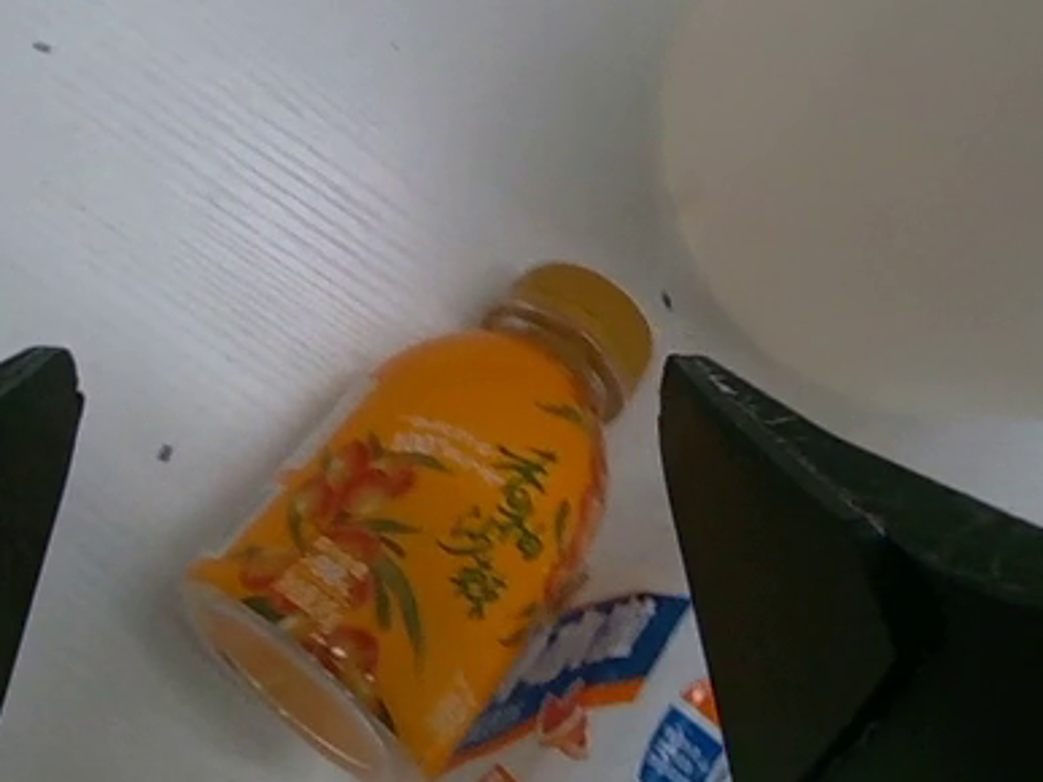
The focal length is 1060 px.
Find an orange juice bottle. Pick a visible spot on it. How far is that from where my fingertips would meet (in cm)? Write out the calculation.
Where the fingertips would meet: at (361, 377), depth: about 14.9 cm
Orange juice bottle: at (424, 532), depth: about 19.9 cm
Forward = object depth - fingertip depth = 19.9 - 14.9 = 5.0 cm
Right of the fingertips: about 1.0 cm
Down from the fingertips: about 3.5 cm
Total distance = sqrt(forward^2 + right^2 + down^2) = sqrt(5.0^2 + 1.0^2 + 3.5^2) = 6.2 cm
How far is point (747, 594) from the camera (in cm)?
11.1
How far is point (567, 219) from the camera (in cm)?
29.4
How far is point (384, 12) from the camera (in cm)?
29.0
